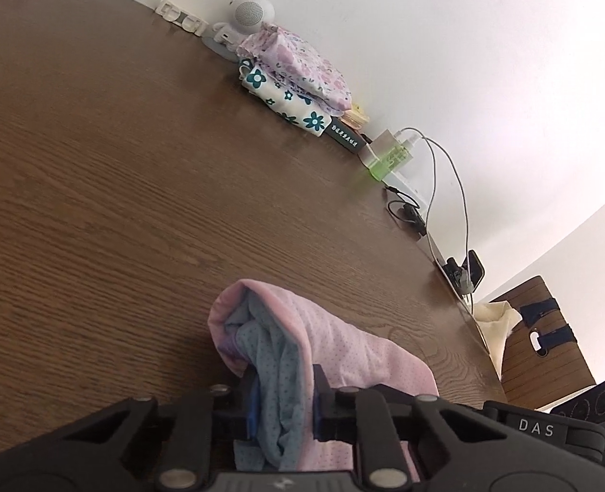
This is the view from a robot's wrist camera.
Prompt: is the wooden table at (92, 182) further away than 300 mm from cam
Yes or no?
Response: No.

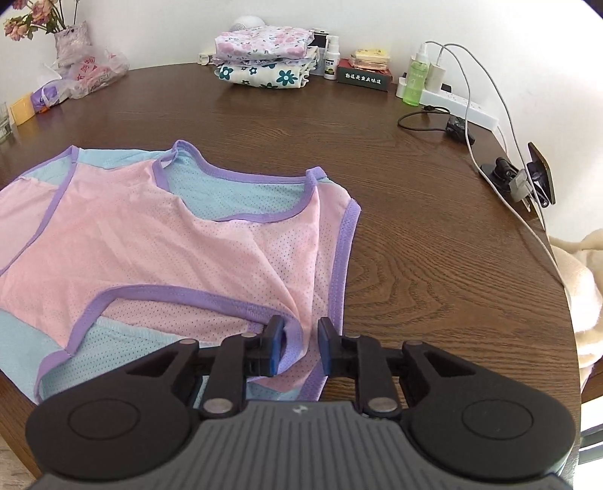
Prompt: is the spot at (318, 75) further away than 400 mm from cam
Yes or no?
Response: Yes.

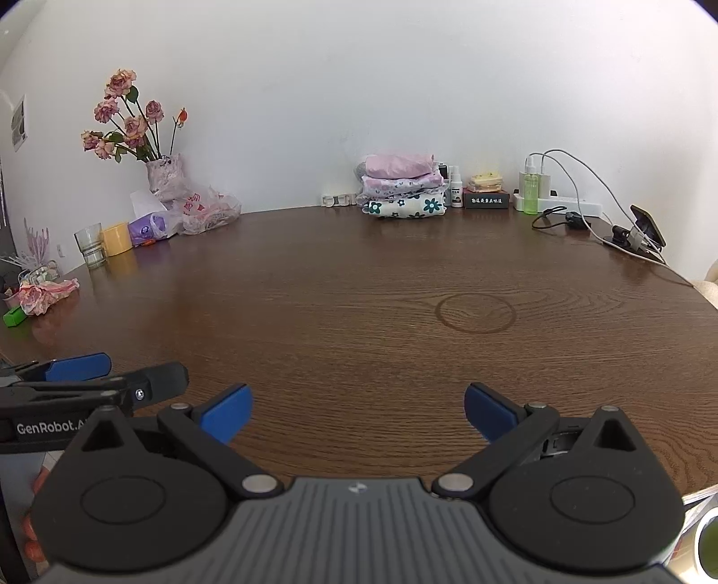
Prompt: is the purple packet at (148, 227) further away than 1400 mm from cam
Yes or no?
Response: No.

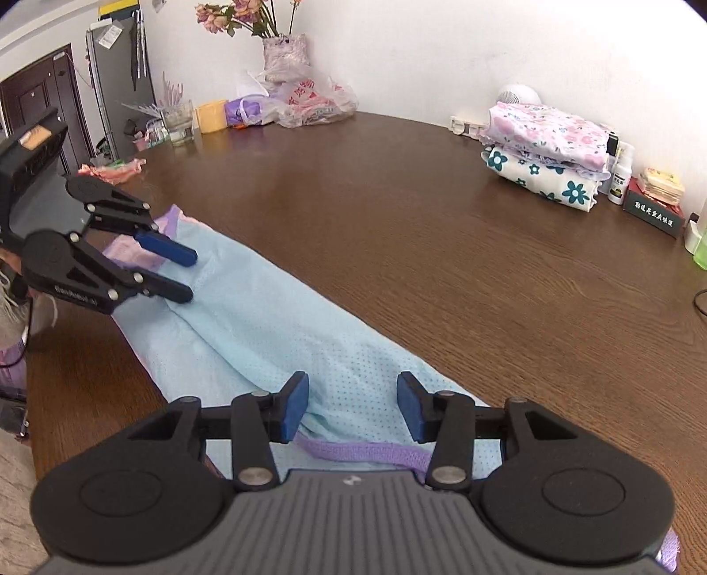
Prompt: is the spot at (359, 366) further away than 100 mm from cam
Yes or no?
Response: Yes.

